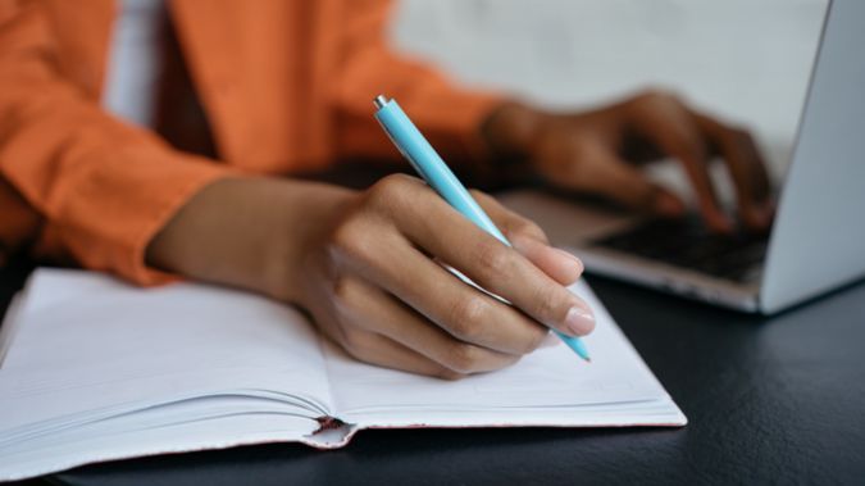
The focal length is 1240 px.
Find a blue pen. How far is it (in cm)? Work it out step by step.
Pixel: (442, 180)
Endpoints: (376, 98), (588, 359)
Size in pixels = √((588 - 376)² + (359 - 98)²) = 336 px
Actual size ≈ 13.2 cm
Depth = focal length · actual size / size in pixels = 1240 · 13.2 / 336 = 48.7 cm
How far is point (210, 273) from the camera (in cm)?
59.4
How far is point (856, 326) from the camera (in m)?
0.585
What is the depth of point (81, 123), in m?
0.663
